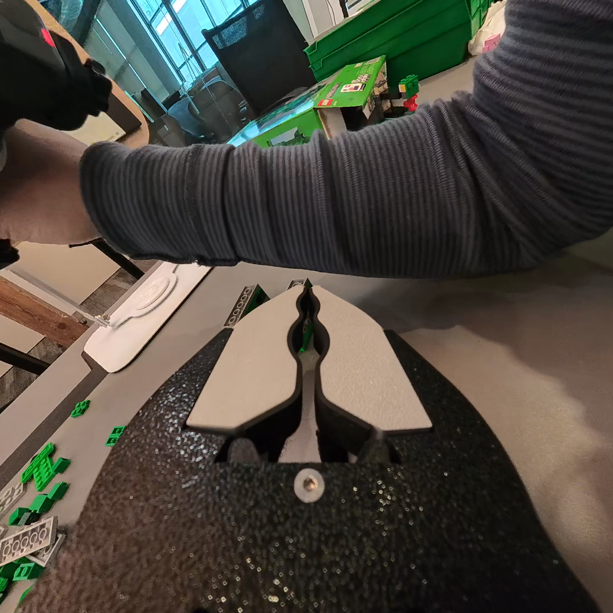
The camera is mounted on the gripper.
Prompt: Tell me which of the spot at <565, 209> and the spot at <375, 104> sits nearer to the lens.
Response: Going with the spot at <565, 209>.

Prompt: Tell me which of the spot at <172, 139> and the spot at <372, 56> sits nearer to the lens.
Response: Going with the spot at <372, 56>.

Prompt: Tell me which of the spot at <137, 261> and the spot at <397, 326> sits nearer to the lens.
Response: Going with the spot at <397, 326>.

